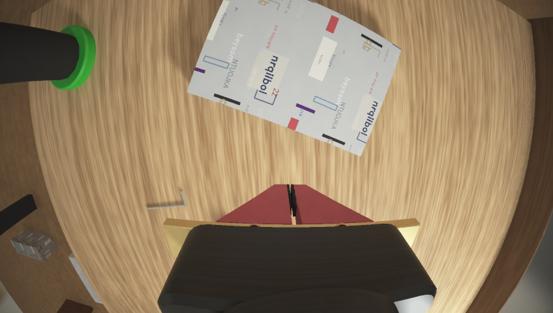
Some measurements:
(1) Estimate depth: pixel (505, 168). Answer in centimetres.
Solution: About 32.3 centimetres from the camera.
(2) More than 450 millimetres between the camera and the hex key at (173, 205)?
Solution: No
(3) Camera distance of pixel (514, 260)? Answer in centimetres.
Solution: It's about 34.0 centimetres away.
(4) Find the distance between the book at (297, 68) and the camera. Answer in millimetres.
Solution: Somewhere near 225 millimetres.
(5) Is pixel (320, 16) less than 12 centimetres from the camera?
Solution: No
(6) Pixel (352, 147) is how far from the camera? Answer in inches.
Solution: Roughly 9.9 inches.
